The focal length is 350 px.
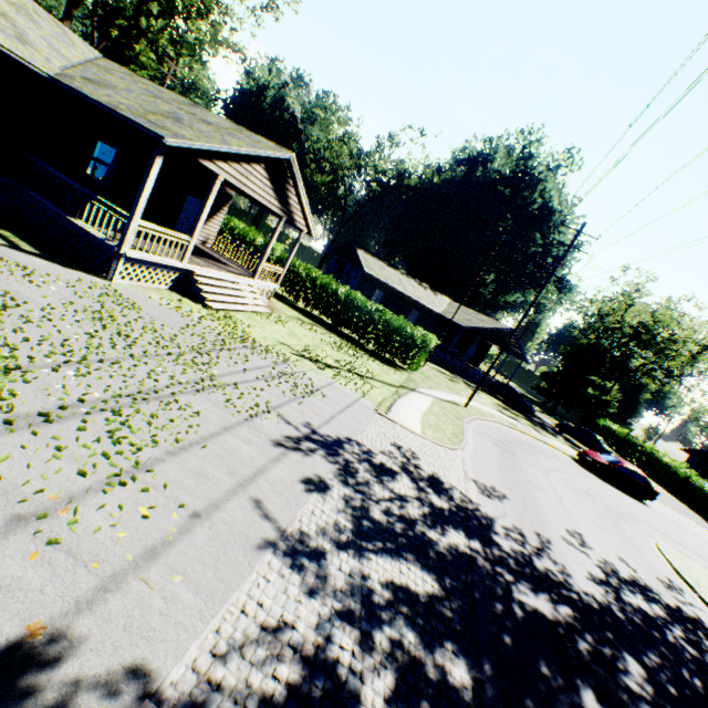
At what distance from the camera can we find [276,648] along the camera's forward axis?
3719 mm

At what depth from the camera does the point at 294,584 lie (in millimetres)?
4539

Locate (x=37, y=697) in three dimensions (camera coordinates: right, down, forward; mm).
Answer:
(-2345, 2541, 2619)

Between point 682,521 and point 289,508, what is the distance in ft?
101

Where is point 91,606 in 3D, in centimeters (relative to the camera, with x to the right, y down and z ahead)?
(-243, 234, 328)

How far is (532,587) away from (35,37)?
20460mm

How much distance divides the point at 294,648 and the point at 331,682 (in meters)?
0.48

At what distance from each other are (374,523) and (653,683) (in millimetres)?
5870

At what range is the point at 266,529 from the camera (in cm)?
516

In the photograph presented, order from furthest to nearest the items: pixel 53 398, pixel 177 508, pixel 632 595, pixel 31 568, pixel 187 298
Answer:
pixel 187 298, pixel 632 595, pixel 53 398, pixel 177 508, pixel 31 568

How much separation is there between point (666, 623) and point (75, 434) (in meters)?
13.7

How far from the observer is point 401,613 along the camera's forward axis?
492 cm

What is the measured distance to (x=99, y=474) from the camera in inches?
180

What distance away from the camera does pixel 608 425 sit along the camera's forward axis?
2130 inches

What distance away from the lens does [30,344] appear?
623cm

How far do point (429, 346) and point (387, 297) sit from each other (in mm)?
15117

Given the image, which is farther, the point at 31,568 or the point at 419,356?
the point at 419,356

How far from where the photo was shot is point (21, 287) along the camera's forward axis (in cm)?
787

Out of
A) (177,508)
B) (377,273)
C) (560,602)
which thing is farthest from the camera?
(377,273)

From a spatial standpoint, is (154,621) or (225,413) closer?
(154,621)

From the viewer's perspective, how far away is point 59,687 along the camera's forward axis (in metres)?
2.72

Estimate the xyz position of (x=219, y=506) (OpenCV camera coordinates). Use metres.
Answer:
(-1.94, 2.20, 5.11)

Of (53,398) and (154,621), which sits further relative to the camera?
(53,398)
